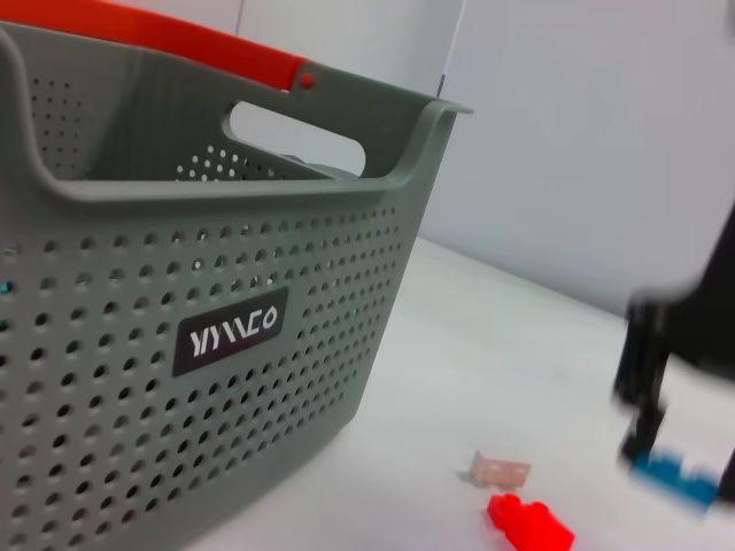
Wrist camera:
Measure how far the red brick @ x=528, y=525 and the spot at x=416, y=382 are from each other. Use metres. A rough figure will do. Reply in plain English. The vector from the red brick @ x=528, y=525 to the spot at x=416, y=382 has a length of 0.17 metres.
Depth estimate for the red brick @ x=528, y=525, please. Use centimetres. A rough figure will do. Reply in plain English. The depth of the red brick @ x=528, y=525 is 35 centimetres.
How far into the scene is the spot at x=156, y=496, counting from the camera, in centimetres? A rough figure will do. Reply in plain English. From the viewpoint of this photo, the spot at x=156, y=496 is 25 centimetres away.
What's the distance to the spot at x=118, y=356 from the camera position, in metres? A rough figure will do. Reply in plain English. From the viewpoint of this photo, the spot at x=118, y=356 is 0.21 metres away.
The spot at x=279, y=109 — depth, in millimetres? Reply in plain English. Seen from the camera, the spot at x=279, y=109 lies at a depth of 448 millimetres.
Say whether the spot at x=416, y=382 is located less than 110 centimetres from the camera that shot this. yes
